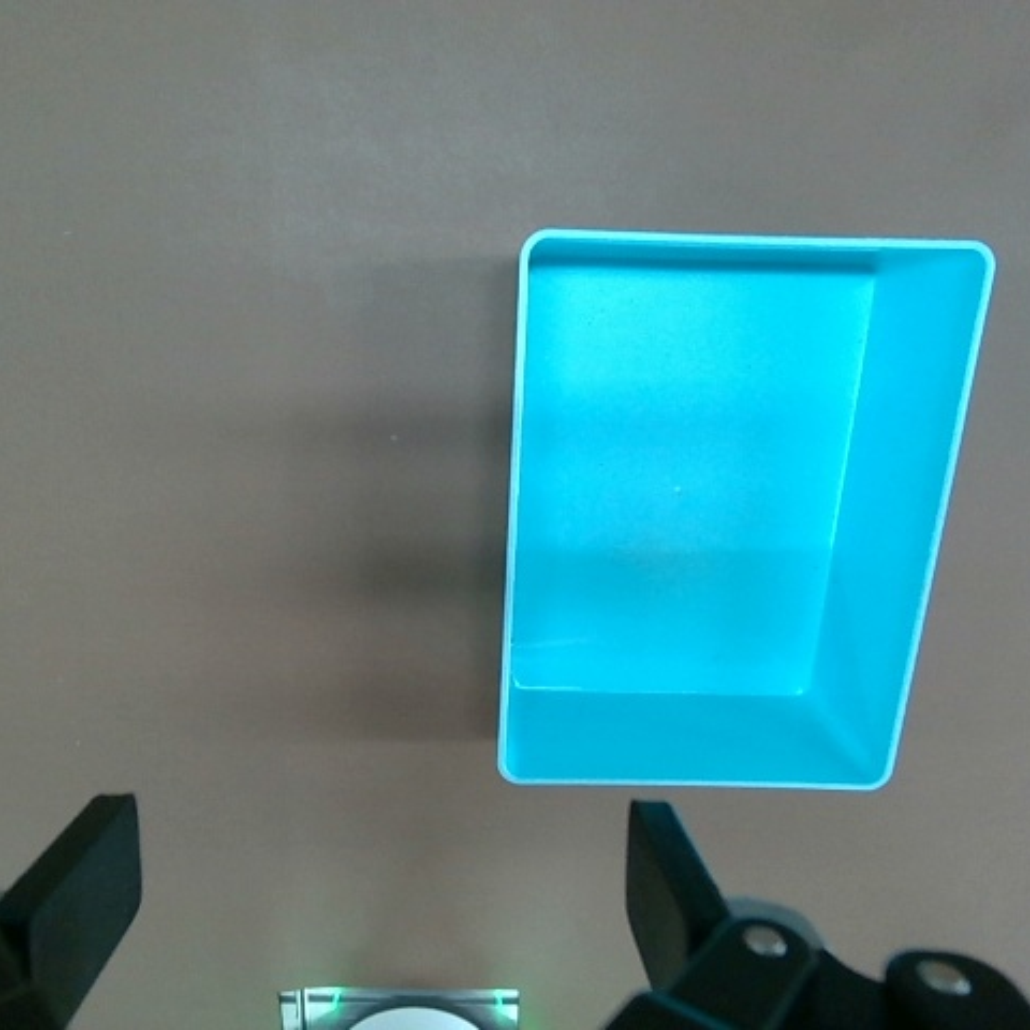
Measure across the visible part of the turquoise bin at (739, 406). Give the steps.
Real size ≈ 25.4 cm
Edge pixels: (511, 501), (942, 520)
Size in pixels = √((942 - 511)² + (520 - 501)²) = 431 px
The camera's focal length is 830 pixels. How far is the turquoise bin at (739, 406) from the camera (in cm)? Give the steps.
Depth = focal length × real size / size in pixels = 830 × 25.4 / 431 = 48.9 cm
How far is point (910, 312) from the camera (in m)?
0.478
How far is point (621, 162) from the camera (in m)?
0.497
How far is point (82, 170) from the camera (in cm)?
50.0
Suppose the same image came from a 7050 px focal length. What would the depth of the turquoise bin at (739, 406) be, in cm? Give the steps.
Depth = focal length × real size / size in pixels = 7050 × 25.4 / 431 = 415.5 cm
